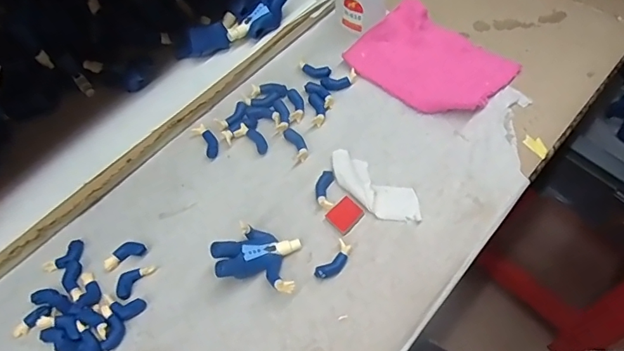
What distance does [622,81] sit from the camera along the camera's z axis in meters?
0.656

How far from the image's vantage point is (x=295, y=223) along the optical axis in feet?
1.053

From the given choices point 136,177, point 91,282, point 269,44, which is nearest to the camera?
point 91,282

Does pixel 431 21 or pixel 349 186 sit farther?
pixel 431 21

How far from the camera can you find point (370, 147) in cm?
34.6

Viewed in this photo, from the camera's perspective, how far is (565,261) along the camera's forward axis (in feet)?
3.286

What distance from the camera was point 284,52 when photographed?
15.58 inches

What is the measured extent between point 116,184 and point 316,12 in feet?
0.721

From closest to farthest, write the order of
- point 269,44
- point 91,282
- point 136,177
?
point 91,282, point 136,177, point 269,44

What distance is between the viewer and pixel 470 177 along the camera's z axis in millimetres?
329

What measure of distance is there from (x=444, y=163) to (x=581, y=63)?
15.0cm

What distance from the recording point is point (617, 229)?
0.535 m

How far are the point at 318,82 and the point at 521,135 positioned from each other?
0.161 meters

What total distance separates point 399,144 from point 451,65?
8.7 cm

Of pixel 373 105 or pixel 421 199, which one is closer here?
pixel 421 199

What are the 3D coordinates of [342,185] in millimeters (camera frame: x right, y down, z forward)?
(22, 7, 328)

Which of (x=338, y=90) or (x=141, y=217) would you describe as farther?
(x=338, y=90)

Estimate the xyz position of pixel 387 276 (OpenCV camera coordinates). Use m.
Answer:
(0.049, 0.066, 0.298)

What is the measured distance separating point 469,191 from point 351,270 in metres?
0.103

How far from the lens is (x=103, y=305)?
296 millimetres

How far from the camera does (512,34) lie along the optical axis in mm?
394

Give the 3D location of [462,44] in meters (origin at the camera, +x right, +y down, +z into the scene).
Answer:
(0.127, -0.110, 0.385)

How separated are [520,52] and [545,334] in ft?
2.467
